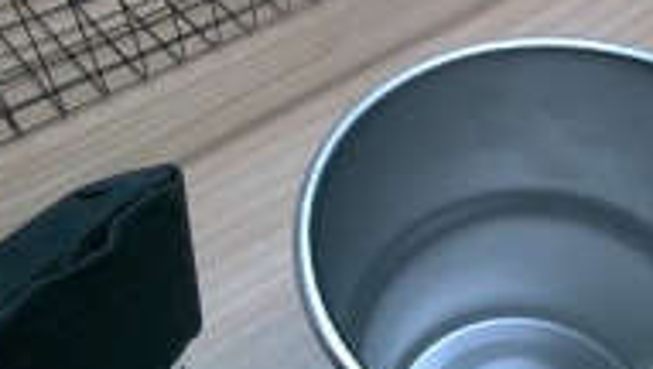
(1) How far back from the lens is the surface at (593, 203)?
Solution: About 144 millimetres.
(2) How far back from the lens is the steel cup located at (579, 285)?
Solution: About 154 millimetres.
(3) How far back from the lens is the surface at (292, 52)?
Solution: About 257 millimetres.
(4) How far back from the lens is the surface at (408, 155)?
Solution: About 130 millimetres.
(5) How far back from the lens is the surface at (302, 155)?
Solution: About 227 millimetres.
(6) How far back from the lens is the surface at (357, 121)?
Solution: About 115 millimetres.
